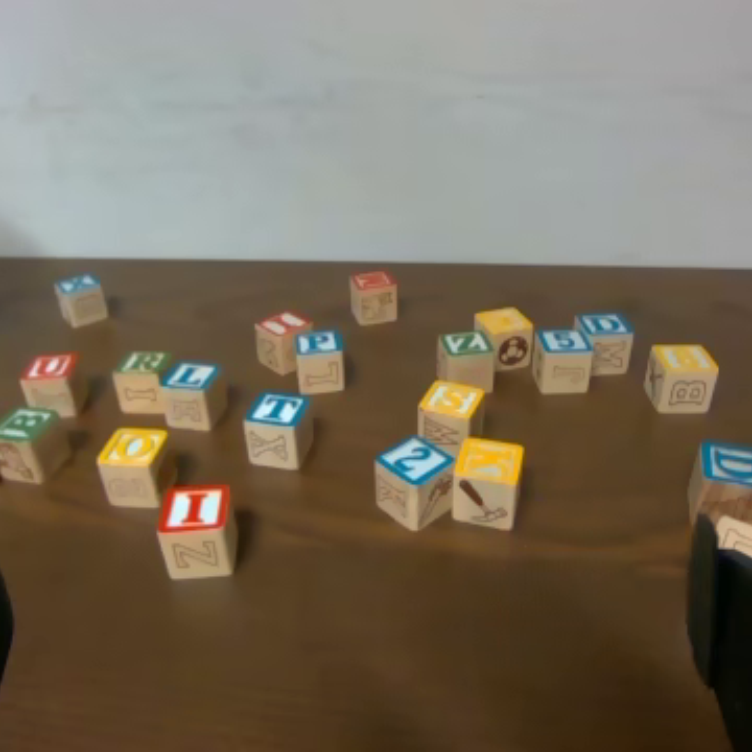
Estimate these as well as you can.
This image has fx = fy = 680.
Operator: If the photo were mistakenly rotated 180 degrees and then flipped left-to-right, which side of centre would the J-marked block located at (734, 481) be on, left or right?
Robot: right
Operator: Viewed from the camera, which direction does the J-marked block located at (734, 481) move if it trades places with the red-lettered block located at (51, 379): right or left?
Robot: left
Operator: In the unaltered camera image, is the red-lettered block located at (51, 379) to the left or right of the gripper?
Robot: left
